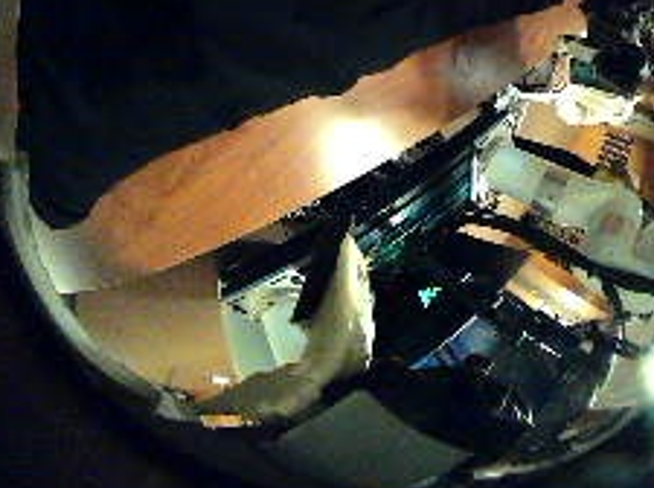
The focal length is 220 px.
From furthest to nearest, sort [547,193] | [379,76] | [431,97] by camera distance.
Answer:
[547,193], [431,97], [379,76]

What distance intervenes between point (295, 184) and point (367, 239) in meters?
0.215

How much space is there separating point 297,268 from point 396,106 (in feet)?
0.836

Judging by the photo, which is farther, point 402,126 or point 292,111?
point 402,126

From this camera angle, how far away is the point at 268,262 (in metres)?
0.345

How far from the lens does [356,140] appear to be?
159 millimetres

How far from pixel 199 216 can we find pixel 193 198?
0.053 feet

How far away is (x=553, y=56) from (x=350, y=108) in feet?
3.534

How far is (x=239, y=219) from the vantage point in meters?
0.181

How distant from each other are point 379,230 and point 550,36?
46.2 centimetres

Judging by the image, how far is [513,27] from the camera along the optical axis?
10.5 centimetres

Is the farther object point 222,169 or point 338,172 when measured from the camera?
point 338,172

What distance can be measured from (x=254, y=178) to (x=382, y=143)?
106 millimetres

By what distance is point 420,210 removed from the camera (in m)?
0.359

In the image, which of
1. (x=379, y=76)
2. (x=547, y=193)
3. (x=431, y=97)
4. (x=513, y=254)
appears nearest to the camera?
(x=379, y=76)

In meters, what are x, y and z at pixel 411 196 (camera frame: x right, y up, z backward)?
(0.126, 0.065, -0.323)

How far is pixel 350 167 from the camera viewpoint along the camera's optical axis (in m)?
0.176

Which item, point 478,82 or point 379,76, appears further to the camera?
point 478,82

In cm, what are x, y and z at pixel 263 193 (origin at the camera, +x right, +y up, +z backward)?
(-4.8, 3.4, -16.8)

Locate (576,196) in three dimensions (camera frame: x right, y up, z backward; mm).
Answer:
(367, 7, -213)

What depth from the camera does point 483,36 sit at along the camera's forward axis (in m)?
0.110

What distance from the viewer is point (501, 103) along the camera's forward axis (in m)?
0.925

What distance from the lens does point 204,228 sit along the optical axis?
0.178 m
